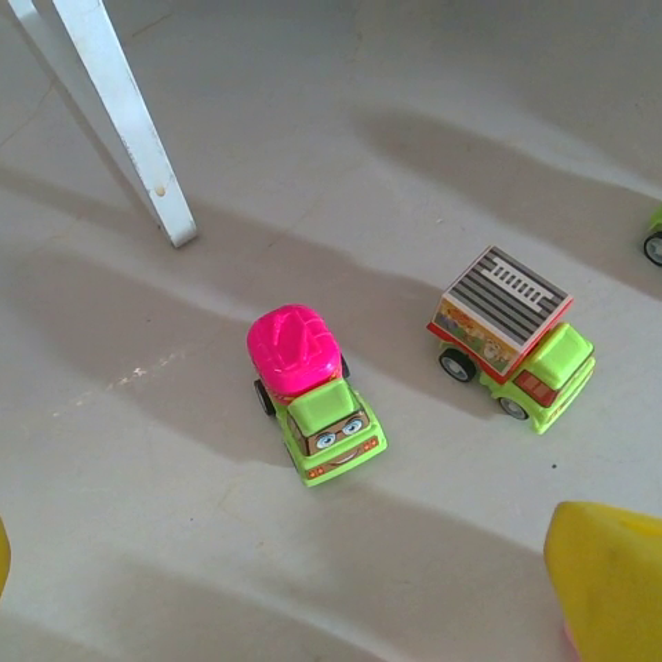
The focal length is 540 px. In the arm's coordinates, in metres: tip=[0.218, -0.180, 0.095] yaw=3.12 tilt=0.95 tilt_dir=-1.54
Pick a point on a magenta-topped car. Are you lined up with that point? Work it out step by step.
Magenta-topped car: at (313, 393)
Going straight down, the gripper lands at: (297, 573)
Gap right in the picture ≈ 0.008 m
Gap up in the picture ≈ 0.045 m
Picture right, in the arm's axes = (cos(yaw), sin(yaw)) = (cos(3.12), sin(3.12)) = (-1.000, 0.022)
Picture up, in the arm's axes = (-sin(yaw), cos(yaw)) = (-0.022, -1.000)
Move = gap right × picture right + gap up × picture up = 0.008 × (-1.000, 0.022) + 0.045 × (-0.022, -1.000) = (-0.009, -0.045) m
Goal = tip + move = (0.218, -0.180) + (-0.009, -0.045) = (0.209, -0.225) m
Distance to move = √((-0.009)² + (-0.045)²) = 0.046 m
Lined up (within 0.02 m)? 0.046 ≥ 0.02, so no
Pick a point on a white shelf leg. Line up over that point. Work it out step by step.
White shelf leg: at (120, 117)
Going straight down, the gripper lands at: (297, 573)
Gap right in the picture ≈ -0.047 m
Gap up in the picture ≈ 0.122 m
Picture right, in the arm's axes = (cos(yaw), sin(yaw)) = (cos(3.12), sin(3.12)) = (-1.000, 0.022)
Picture up, in the arm's axes = (-sin(yaw), cos(yaw)) = (-0.022, -1.000)
Move = gap right × picture right + gap up × picture up = -0.047 × (-1.000, 0.022) + 0.122 × (-0.022, -1.000) = (0.044, -0.123) m
Goal = tip + move = (0.218, -0.180) + (0.044, -0.123) = (0.262, -0.303) m
Distance to move = √(0.044² + (-0.123)²) = 0.131 m
Lined up before moving (within 0.02 m)? 0.131 ≥ 0.02, so no
